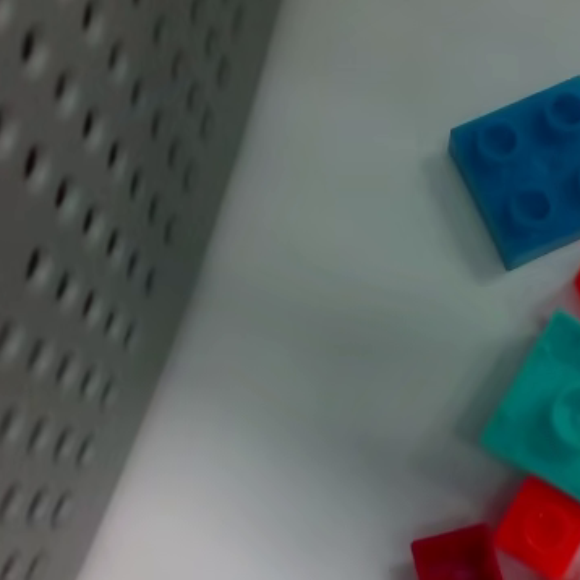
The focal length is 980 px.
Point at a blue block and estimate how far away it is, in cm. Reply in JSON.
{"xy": [548, 177], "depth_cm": 20.2}
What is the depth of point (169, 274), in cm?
17.7
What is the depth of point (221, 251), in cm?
20.6
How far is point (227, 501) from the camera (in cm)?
19.6
